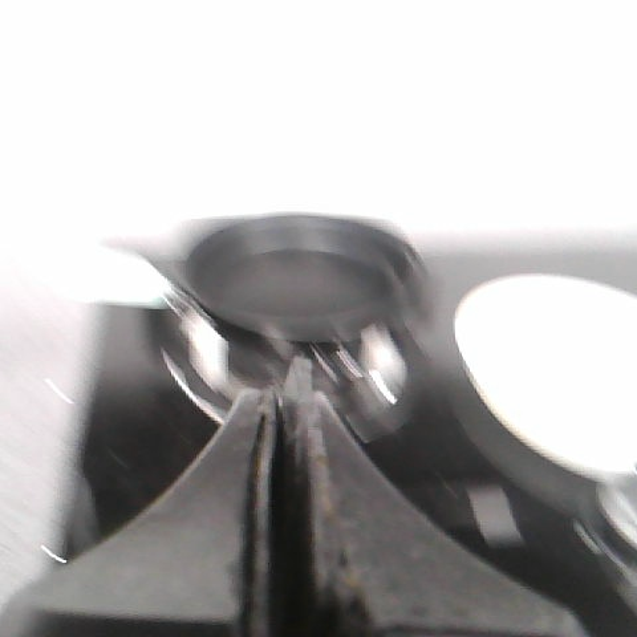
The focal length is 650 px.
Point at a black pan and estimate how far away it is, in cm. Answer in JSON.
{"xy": [293, 278], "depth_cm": 46.0}
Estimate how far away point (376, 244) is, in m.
0.47
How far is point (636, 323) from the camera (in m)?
0.54
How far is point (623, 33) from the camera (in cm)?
66.6
